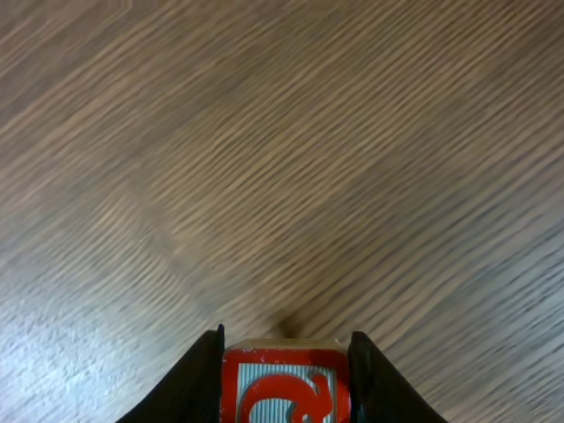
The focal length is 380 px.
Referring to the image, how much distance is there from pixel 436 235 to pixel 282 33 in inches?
3.44

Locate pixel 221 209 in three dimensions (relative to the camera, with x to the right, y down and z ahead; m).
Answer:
(-0.021, -0.001, 0.133)

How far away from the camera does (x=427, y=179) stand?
12.8 centimetres

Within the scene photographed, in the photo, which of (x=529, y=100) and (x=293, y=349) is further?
(x=529, y=100)

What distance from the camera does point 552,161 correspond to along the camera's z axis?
125mm

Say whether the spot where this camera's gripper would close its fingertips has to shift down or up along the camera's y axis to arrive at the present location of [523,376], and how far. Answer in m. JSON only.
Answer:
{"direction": "down", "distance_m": 0.020}

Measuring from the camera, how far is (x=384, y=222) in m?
0.129

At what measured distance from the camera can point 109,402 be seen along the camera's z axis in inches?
5.26

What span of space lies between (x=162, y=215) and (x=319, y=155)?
5.8 cm

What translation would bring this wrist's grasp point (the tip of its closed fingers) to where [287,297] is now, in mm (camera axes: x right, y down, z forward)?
(1, -5, 35)

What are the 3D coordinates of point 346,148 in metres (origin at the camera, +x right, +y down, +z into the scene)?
(0.022, -0.021, 0.130)

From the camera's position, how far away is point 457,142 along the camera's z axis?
128 mm

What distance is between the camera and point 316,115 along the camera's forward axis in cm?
13.1

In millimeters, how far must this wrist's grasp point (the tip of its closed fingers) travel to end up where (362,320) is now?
43

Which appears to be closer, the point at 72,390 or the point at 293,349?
the point at 293,349

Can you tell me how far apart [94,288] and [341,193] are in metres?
0.093

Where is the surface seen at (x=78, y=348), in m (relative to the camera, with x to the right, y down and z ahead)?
(-0.072, 0.049, 0.135)

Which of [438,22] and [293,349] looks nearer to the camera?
[293,349]

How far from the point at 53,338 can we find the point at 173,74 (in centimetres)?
10.3

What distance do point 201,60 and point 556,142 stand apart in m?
0.124

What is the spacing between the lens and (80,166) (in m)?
0.137

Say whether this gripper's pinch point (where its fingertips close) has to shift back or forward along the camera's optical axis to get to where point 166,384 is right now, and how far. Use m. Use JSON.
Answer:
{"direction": "back", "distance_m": 0.029}

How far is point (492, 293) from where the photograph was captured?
4.94 inches

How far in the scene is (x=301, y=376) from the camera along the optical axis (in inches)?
3.17

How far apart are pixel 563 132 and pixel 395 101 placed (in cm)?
5.7
